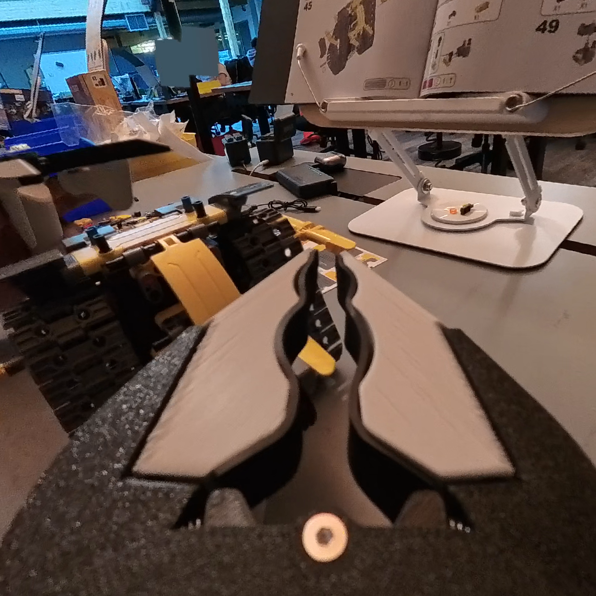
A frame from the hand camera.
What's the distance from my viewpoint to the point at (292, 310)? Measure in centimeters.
10.2
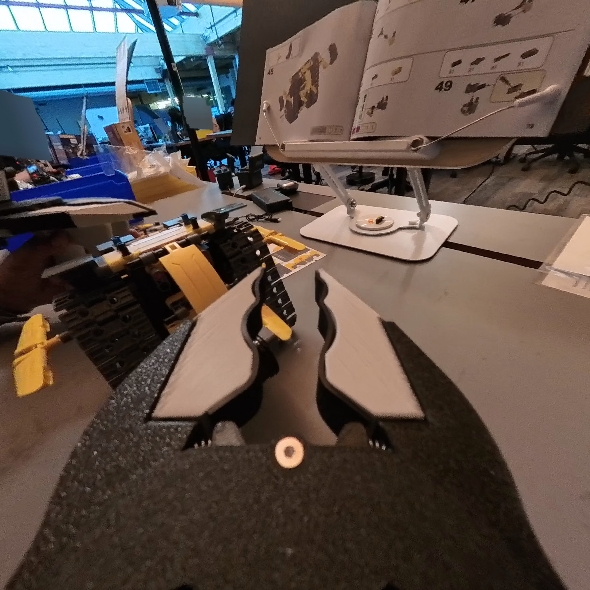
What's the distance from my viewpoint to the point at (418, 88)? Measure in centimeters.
22.8
